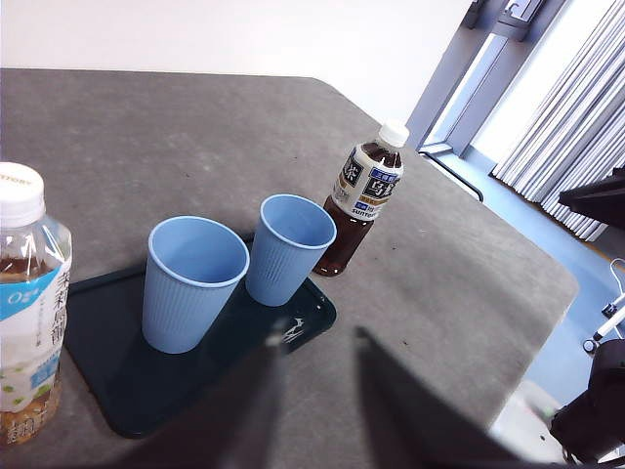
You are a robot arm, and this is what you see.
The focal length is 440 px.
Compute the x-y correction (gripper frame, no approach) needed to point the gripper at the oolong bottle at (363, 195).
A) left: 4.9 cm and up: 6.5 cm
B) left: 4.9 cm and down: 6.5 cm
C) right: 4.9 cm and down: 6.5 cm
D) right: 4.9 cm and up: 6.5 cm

C)

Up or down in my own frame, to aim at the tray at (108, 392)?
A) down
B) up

A)

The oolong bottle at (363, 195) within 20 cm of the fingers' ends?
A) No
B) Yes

A)

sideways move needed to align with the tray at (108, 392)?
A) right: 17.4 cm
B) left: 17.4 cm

B)

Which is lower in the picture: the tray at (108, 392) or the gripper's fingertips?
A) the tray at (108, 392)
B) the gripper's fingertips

A)

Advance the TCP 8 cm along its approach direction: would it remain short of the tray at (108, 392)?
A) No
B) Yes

B)

